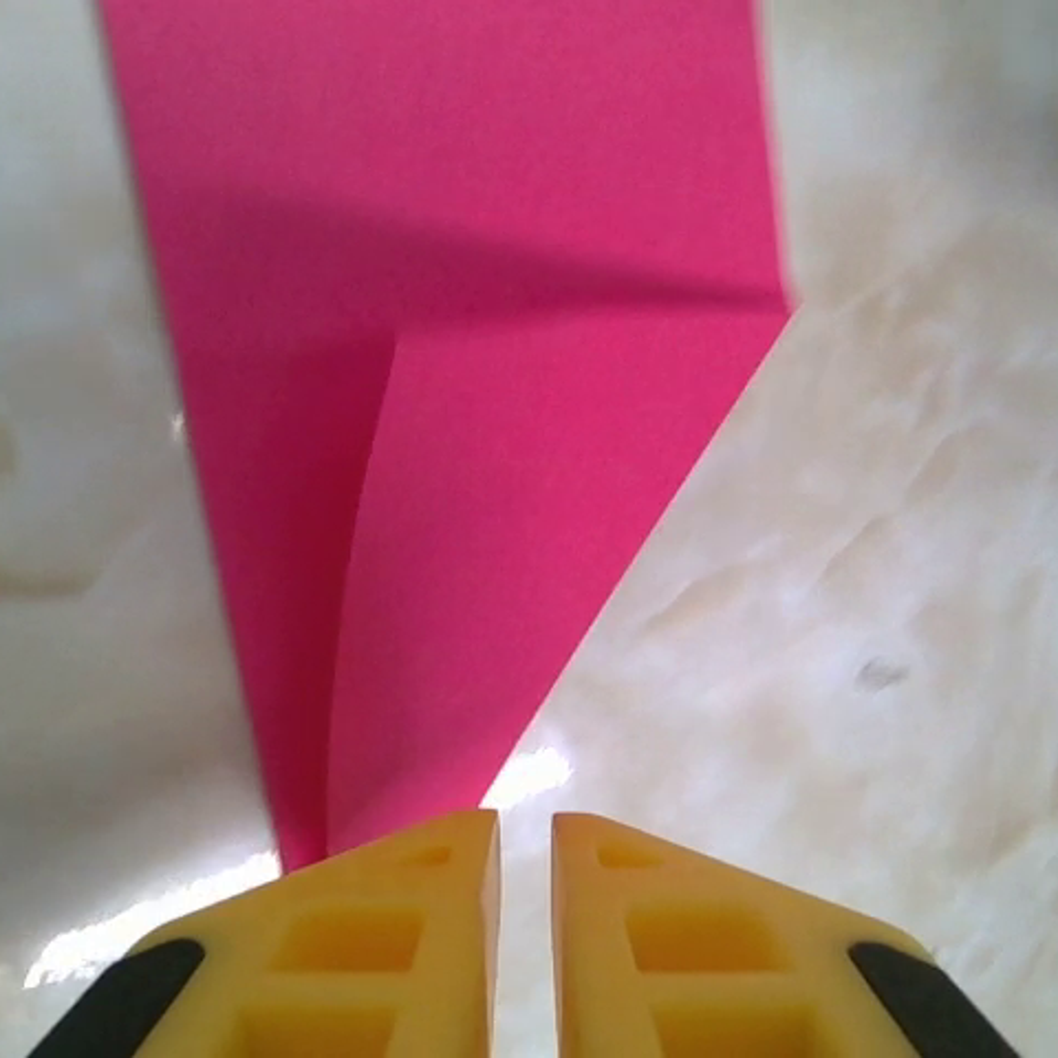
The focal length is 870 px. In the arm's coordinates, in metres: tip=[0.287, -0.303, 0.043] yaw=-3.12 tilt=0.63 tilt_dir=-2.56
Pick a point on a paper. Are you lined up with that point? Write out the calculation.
Paper: pixel (463, 232)
Where the gripper would land if lowered vertically: (425, 770)
Error right in the picture ≈ 0.009 m
Error up in the picture ≈ 0.071 m
Picture right, in the arm's axes = (cos(yaw), sin(yaw)) = (cos(-3.12), sin(-3.12)) = (-1.000, -0.022)
Picture up, in the arm's axes = (-sin(yaw), cos(yaw)) = (0.022, -1.000)
Move = error right × picture right + error up × picture up = 0.009 × (-1.000, -0.022) + 0.071 × (0.022, -1.000) = (-0.007, -0.071) m
Target = tip + move = (0.287, -0.303) + (-0.007, -0.071) = (0.280, -0.374) m
Distance to move = √((-0.007)² + (-0.071)²) = 0.071 m
Lined up (within 0.02 m)? 0.071 ≥ 0.02, so no
